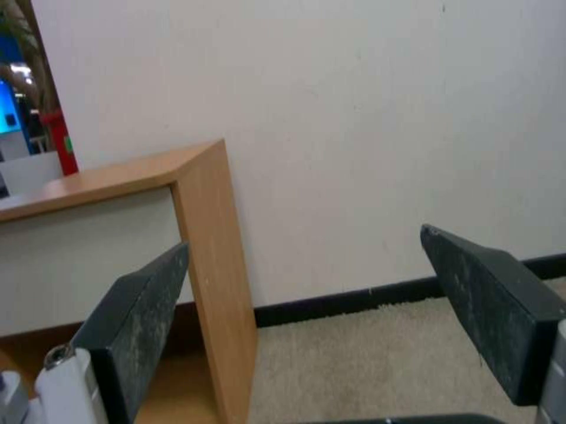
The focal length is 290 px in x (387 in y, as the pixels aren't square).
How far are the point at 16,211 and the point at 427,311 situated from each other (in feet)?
3.170

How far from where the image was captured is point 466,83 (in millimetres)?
751

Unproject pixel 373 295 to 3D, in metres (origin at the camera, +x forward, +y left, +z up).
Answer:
(0.899, -0.284, -0.195)

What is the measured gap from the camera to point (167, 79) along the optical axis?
73.9 cm

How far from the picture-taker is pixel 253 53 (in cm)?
72.8

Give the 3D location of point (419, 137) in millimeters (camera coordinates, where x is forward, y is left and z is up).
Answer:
(784, -375, 157)

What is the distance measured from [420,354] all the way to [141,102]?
87.7cm

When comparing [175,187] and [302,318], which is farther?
[302,318]

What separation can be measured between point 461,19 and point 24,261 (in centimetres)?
100.8

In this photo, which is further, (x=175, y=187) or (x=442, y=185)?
(x=442, y=185)

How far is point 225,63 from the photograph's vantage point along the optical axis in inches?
28.82

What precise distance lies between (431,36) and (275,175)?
484 millimetres

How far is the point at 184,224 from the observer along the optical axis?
44.1 cm

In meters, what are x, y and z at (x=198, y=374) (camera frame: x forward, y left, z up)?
(0.673, 0.200, -0.286)

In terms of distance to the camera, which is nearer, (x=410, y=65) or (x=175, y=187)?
(x=175, y=187)

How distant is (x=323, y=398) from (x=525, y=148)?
2.471 ft

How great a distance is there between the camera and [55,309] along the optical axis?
494 millimetres

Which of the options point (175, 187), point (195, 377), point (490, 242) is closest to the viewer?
point (175, 187)

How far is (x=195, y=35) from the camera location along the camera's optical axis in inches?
28.18

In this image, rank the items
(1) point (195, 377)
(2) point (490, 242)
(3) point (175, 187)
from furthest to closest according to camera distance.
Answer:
1. (2) point (490, 242)
2. (1) point (195, 377)
3. (3) point (175, 187)

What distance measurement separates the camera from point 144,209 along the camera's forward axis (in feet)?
1.439

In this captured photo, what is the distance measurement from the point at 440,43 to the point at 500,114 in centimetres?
23.0

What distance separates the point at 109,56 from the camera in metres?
0.726
